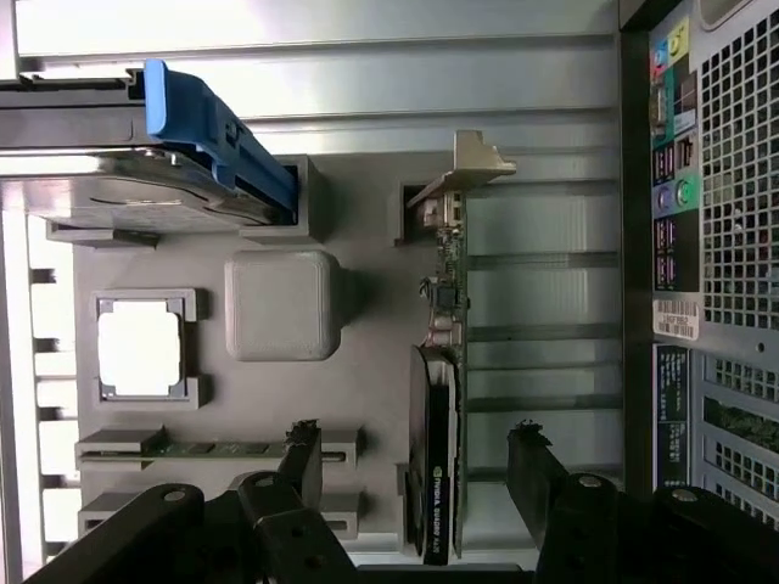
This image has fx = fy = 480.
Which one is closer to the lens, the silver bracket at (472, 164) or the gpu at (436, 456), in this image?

the silver bracket

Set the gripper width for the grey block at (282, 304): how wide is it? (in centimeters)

3 centimeters

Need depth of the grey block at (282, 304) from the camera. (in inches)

5 inches

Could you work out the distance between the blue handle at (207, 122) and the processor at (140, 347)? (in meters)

0.17 meters

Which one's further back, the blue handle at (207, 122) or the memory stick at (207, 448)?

the memory stick

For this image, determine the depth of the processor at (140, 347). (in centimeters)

25 centimeters

